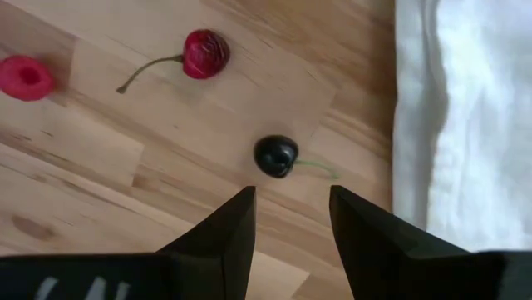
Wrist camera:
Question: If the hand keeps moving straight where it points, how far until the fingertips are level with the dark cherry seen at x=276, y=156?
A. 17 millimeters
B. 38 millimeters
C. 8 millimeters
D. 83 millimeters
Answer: B

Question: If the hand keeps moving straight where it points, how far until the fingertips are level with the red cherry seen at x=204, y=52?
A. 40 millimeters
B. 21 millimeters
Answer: A

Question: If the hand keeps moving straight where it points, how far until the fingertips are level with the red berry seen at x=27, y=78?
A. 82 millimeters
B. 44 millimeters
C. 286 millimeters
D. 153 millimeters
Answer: B

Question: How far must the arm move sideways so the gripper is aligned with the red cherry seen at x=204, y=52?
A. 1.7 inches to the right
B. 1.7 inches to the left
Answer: B

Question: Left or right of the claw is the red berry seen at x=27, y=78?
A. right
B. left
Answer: B

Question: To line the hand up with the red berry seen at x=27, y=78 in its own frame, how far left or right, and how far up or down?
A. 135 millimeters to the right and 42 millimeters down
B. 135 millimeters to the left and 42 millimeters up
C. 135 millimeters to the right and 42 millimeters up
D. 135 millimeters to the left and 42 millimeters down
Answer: B

